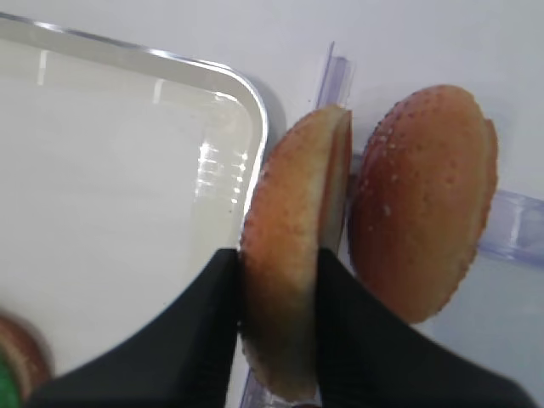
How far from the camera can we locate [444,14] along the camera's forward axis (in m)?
0.215

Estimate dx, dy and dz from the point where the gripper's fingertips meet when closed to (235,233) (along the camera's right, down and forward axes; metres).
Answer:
(-0.021, -0.001, 0.111)

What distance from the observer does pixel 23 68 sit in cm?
23.2

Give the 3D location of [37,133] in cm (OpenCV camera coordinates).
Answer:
(-13.3, -3.3, 23.5)

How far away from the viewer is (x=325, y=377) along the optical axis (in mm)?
97

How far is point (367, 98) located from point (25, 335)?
236mm

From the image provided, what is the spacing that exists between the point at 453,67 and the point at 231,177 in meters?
0.131

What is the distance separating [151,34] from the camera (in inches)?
8.96

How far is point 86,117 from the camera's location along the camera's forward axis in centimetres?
23.2

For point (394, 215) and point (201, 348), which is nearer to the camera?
point (201, 348)

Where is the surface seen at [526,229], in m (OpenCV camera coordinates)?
(0.133, 0.020, 0.220)

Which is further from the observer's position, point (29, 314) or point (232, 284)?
point (29, 314)

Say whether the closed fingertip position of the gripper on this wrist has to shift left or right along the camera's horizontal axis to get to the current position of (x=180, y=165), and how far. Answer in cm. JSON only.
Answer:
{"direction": "left", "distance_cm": 5.2}

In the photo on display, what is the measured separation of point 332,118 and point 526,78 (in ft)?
0.497

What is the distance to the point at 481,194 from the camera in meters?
0.134

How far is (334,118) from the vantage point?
12.0 centimetres

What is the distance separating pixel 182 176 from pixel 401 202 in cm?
13.1

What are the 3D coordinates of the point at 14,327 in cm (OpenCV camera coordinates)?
(-14.9, 7.8, 24.0)

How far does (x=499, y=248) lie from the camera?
223mm

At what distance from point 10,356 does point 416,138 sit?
9.42 inches

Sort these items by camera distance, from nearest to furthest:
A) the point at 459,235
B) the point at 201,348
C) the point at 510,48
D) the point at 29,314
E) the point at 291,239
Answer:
the point at 201,348
the point at 291,239
the point at 459,235
the point at 510,48
the point at 29,314

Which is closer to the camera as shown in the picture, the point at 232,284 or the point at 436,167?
the point at 232,284

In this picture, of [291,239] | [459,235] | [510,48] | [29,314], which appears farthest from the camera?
[29,314]

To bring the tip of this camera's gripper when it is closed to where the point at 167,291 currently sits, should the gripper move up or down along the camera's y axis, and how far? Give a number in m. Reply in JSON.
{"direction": "down", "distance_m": 0.032}

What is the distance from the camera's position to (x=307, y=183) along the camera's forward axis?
10.7 centimetres

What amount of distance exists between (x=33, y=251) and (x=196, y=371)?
22.0cm

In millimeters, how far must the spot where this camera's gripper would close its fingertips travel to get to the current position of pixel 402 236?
50
